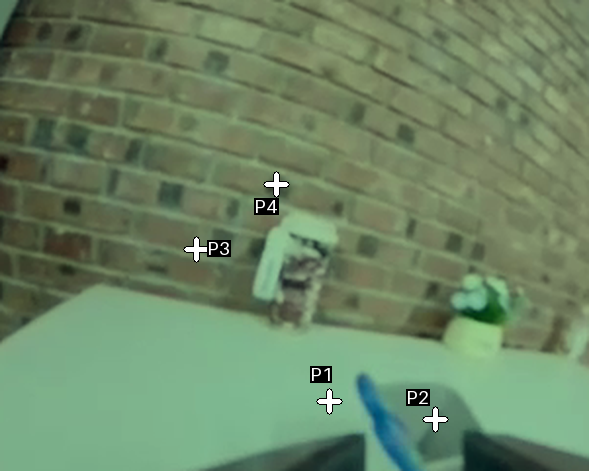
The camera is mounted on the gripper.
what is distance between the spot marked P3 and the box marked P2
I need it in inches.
18
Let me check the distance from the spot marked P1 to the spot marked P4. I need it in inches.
14
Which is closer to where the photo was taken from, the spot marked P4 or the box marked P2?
box marked P2
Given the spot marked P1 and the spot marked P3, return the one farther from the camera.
spot marked P3
